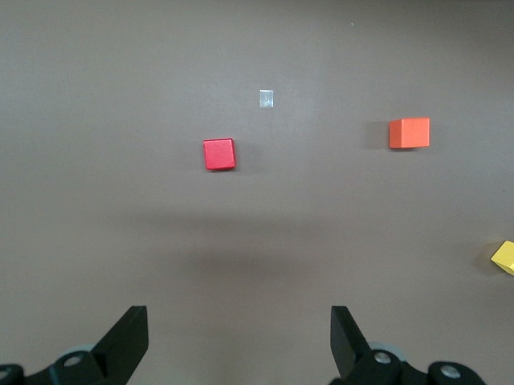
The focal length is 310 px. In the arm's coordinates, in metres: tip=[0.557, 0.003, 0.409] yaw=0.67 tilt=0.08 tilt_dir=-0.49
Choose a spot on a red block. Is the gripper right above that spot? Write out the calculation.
Red block: pixel (218, 150)
Going straight down, the gripper lands at: (246, 193)
Gap right in the picture ~ -0.043 m
Gap up in the picture ~ 0.080 m
Picture right, in the arm's axes = (cos(yaw), sin(yaw)) = (cos(0.67), sin(0.67)) = (0.784, 0.621)
Picture up, in the arm's axes = (-sin(yaw), cos(yaw)) = (-0.621, 0.784)
Move = gap right * picture right + gap up * picture up = -0.043 * (0.784, 0.621) + 0.080 * (-0.621, 0.784) = (-0.083, 0.036) m
Goal = tip + move = (0.557, 0.003) + (-0.083, 0.036) = (0.474, 0.039) m
Length of the move = sqrt((-0.083)**2 + 0.036**2) = 0.090 m
Lined up (within 0.02 m)? 0.090 >= 0.02, so no
